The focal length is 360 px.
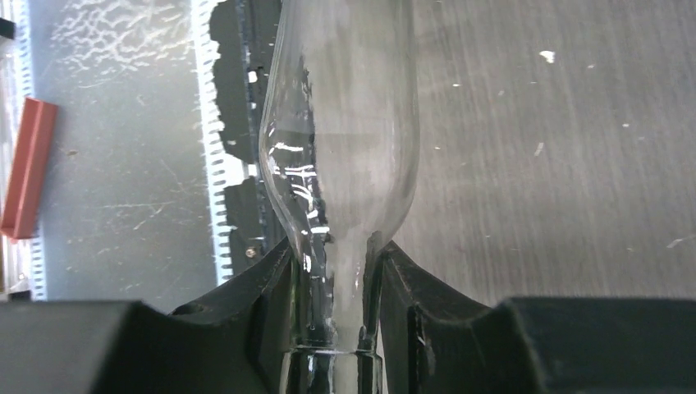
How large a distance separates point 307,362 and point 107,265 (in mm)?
450

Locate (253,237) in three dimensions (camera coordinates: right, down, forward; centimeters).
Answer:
(-8.9, 3.6, 35.0)

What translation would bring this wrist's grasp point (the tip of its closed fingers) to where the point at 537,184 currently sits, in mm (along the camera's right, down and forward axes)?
(138, -30, 97)

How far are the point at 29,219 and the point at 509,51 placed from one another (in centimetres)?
65.1

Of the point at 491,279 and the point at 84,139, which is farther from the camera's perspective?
the point at 84,139

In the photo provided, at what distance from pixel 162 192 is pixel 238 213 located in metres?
0.12

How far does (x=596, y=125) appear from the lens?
0.761 ft

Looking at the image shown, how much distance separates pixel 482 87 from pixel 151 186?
36.9 centimetres

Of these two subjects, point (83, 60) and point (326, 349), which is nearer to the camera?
point (326, 349)

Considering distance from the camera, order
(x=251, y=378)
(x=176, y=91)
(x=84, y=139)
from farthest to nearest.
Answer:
(x=84, y=139)
(x=176, y=91)
(x=251, y=378)

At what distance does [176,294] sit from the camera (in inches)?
15.58

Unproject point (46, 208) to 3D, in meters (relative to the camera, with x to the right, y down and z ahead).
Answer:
(-0.434, 0.011, 0.513)

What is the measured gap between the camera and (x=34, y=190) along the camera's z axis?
1.676 ft

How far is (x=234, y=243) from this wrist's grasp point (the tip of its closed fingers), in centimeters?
23.8

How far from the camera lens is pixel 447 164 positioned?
0.896 feet

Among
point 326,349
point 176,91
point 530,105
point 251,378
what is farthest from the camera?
point 176,91

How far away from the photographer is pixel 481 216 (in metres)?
0.26

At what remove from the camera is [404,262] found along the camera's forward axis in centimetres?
11.1

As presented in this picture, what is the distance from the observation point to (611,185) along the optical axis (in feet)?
0.75

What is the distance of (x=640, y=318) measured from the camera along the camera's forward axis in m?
0.03

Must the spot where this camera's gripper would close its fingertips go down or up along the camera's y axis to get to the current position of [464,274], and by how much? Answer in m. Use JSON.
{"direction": "down", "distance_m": 0.037}

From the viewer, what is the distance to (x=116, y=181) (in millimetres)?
444

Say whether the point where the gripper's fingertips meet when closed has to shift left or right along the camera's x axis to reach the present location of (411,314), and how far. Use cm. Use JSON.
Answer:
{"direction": "right", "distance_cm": 1.7}

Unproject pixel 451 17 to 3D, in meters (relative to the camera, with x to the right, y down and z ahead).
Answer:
(0.083, -0.142, 0.273)

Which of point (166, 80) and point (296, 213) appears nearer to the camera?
point (296, 213)

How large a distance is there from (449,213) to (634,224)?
0.12 metres

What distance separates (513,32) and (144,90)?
0.40m
